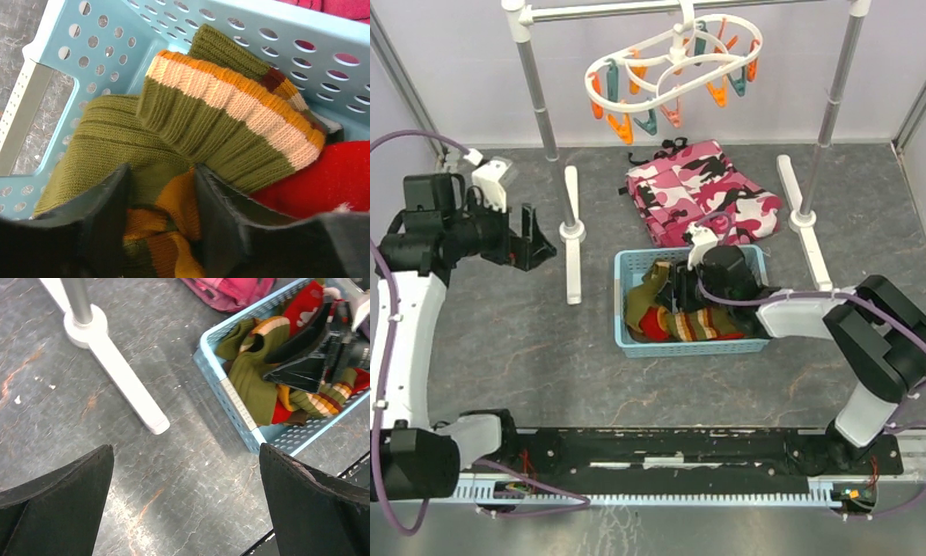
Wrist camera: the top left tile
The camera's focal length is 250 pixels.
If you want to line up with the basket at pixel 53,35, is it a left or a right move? Left, no doubt.
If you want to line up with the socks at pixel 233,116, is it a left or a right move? Right, no doubt.
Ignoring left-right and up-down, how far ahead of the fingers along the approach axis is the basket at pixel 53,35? About 5.7 centimeters.
